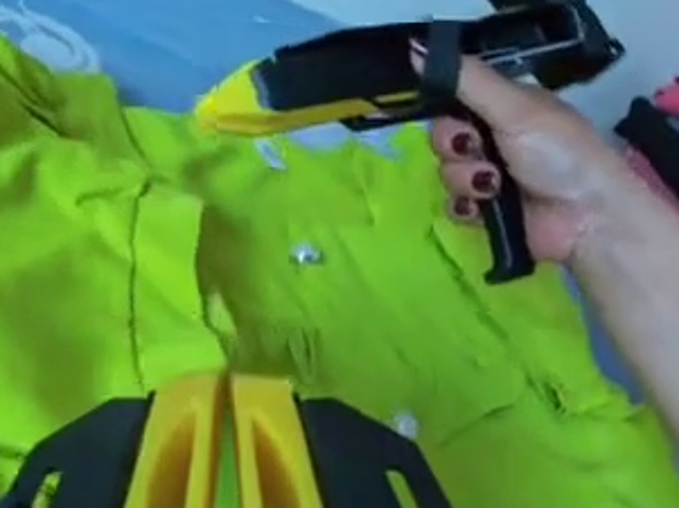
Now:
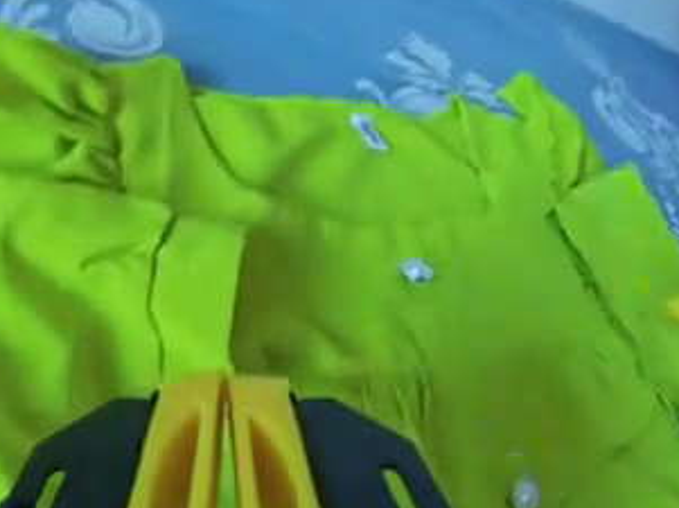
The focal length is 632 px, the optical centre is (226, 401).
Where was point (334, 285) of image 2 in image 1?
[234, 253]
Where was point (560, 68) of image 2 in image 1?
hidden
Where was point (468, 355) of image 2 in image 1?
[349, 319]
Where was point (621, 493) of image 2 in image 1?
[496, 445]
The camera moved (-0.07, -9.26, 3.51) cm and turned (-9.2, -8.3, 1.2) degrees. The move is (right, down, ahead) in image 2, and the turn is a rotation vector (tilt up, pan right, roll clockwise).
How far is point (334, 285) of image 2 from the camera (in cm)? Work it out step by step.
Match in image 1: (234, 253)
Lens distortion: small
With the camera's turn undone = (234, 253) rotated by (9.2, 8.3, -1.2) degrees = (325, 137)
Parallax in y = 137 - 285 = -148 px
Pixels from centre = 137 - 401 = -264 px
Depth = (focal length × move down - pixels from centre × move ahead) / parallax = (632 × (-9.26) - (-264) × 3.51) / (-148) = (-5852.32 - (-926.64)) / (-148) = -4925.68 / (-148) = 33.3 cm
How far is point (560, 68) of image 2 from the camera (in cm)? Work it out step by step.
Match in image 1: hidden, so can't triangulate
Estimated depth ≈ 64.4 cm
